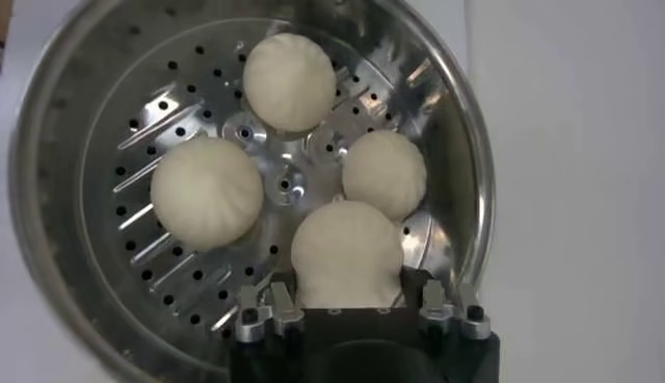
What depth would a depth sensor at the camera report for the spot at pixel (308, 83) (centimeters)? Use a full sentence.
The camera is separated from the spot at pixel (308, 83) by 25.1 cm.
Which would the camera see as farther away: the spot at pixel (451, 364) or the spot at pixel (349, 75)? Use a full sentence.
Given the spot at pixel (451, 364) and the spot at pixel (349, 75), the farther one from the lens is the spot at pixel (349, 75).
From the camera's viewpoint, is the spot at pixel (548, 62) closer in than the spot at pixel (331, 223)? True or false?
False
What's the camera depth reading for the spot at pixel (42, 102) (centimeters)? Use a full sentence.
The distance between the lens and the spot at pixel (42, 102) is 17.5 cm.
How far into the scene is the spot at pixel (118, 147), counting from the camera (centimeters)? Use a full sentence.
Measured from the camera, the spot at pixel (118, 147) is 24.4 cm away.
In the actual world, the spot at pixel (42, 102) is how far from the spot at pixel (331, 223) (centimeters)? Reply in plain English.
Straight-line distance, the spot at pixel (42, 102) to the spot at pixel (331, 223): 17.2 cm.
